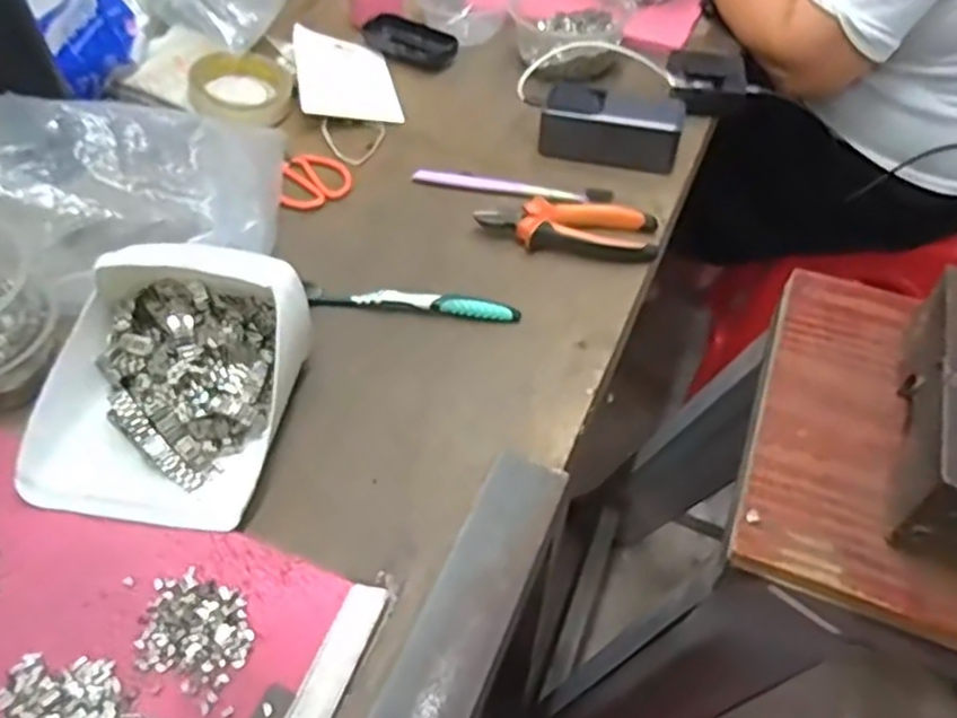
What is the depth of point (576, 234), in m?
0.61
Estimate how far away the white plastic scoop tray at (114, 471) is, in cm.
47.3
